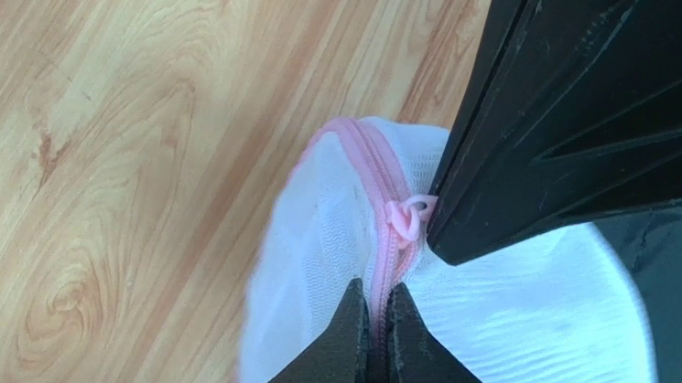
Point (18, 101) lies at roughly 278 mm from the camera.
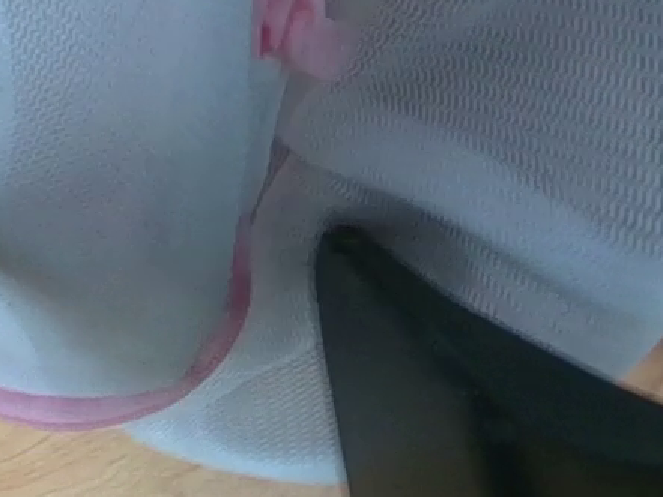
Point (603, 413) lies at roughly 84 mm from the camera.
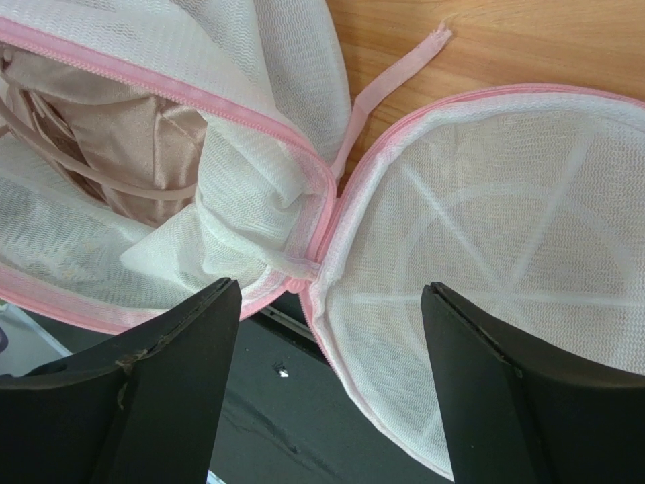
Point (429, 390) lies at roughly 180 mm from the camera.
